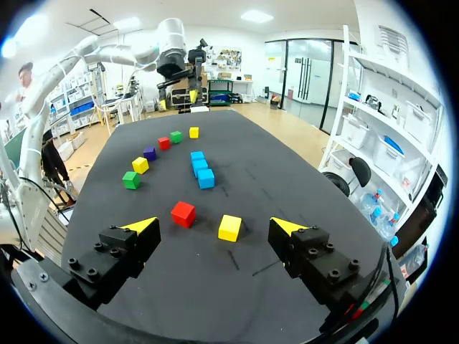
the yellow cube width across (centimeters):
3.1
